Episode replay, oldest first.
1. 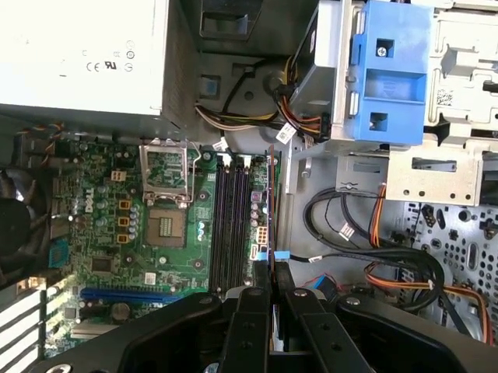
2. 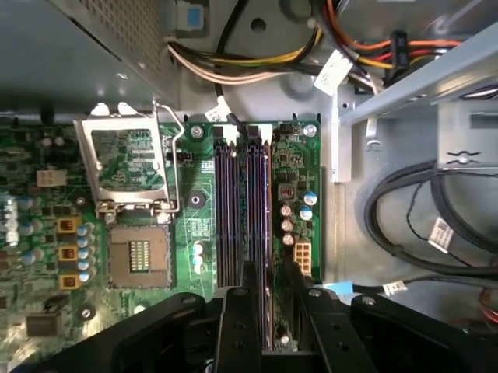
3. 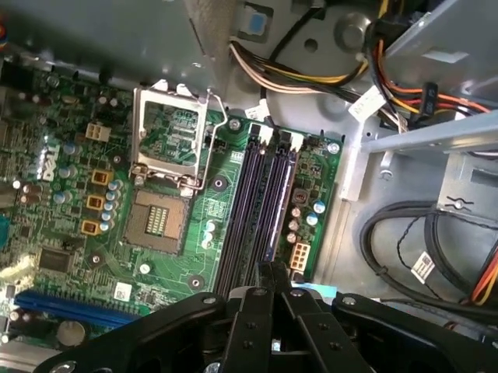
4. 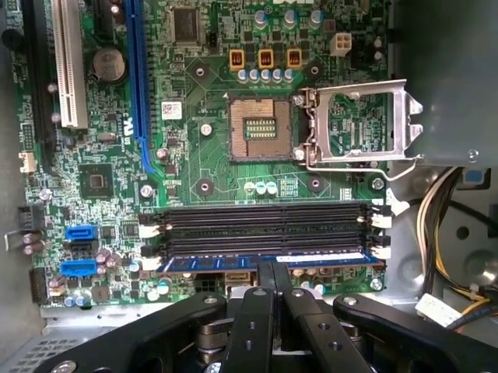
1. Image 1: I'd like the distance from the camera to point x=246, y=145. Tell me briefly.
Point x=246, y=145 has a depth from the camera of 0.343 meters.
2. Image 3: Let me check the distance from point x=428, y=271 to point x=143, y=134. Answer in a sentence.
Point x=143, y=134 lies at a distance from point x=428, y=271 of about 0.232 meters.
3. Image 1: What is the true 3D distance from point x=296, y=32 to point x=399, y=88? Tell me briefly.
The Euclidean distance from point x=296, y=32 to point x=399, y=88 measures 0.111 meters.
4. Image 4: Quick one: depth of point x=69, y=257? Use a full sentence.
The distance between the camera and point x=69, y=257 comes out to 0.208 meters.
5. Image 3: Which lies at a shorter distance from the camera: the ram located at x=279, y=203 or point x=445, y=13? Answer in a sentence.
Of the ram located at x=279, y=203 and point x=445, y=13, the camera is closer to point x=445, y=13.
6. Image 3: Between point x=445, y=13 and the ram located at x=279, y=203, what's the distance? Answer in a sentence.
Measured in 3D, the distance from point x=445, y=13 to the ram located at x=279, y=203 is 0.130 meters.
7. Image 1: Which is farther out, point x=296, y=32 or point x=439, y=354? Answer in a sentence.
From the camera's viewpoint, the farther of point x=296, y=32 and point x=439, y=354 is point x=296, y=32.
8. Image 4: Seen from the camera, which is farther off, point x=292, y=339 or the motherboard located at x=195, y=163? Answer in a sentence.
Looking at point x=292, y=339 and the motherboard located at x=195, y=163, the one further back is the motherboard located at x=195, y=163.
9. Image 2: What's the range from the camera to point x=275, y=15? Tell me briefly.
Point x=275, y=15 sits 0.202 meters from the camera.
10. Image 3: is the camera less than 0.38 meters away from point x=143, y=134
Yes.
